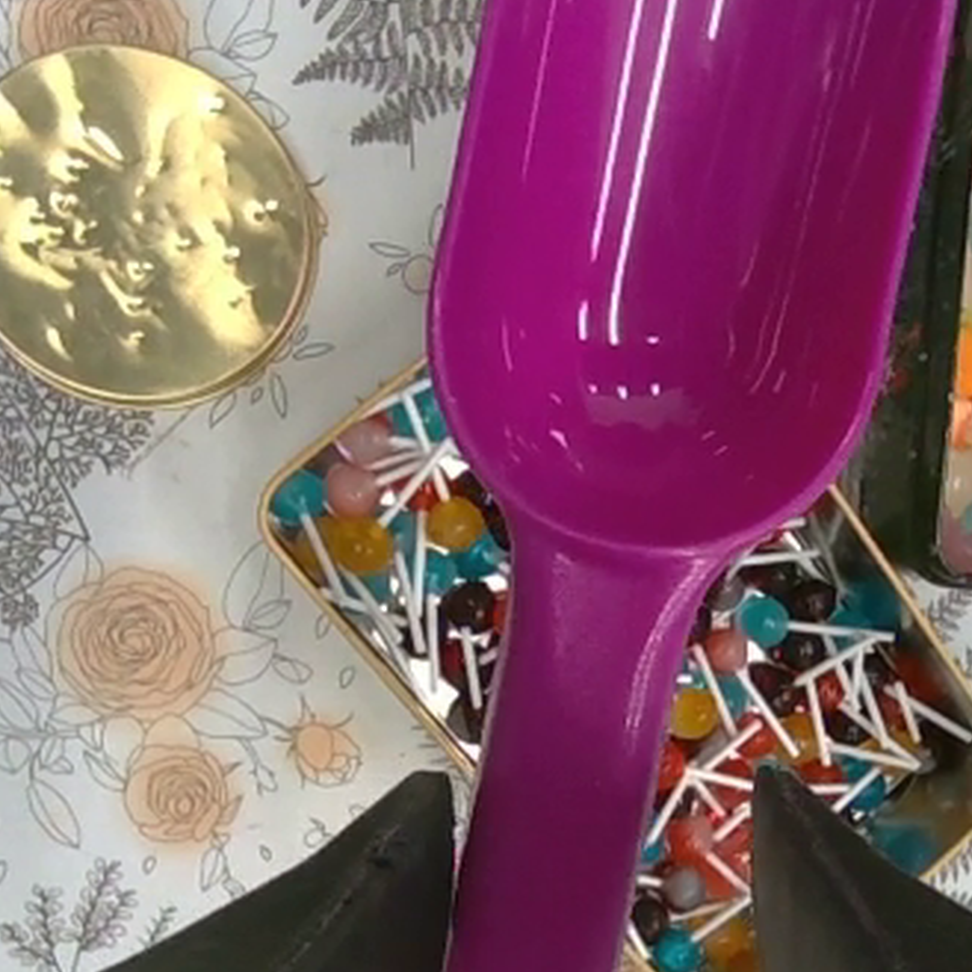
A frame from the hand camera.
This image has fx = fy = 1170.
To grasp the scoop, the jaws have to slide right.
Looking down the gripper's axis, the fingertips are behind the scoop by 5.5cm.
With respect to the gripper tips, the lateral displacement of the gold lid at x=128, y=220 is 11.5cm to the left.
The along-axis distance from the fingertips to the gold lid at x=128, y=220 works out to 17.3cm.
